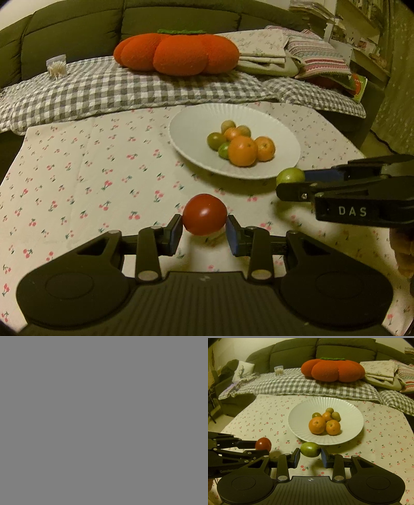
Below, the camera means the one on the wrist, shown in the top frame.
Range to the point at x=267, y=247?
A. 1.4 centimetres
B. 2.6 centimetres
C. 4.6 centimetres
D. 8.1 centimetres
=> D
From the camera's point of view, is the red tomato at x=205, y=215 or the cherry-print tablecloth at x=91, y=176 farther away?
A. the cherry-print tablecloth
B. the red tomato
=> A
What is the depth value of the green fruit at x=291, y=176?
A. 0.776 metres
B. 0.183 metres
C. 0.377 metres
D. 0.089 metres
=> B
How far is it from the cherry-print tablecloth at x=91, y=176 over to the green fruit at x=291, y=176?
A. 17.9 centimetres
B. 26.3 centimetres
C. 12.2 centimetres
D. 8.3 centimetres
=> B
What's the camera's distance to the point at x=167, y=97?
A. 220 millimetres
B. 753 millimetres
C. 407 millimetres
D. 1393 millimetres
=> C
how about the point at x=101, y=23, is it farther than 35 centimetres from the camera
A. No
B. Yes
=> B
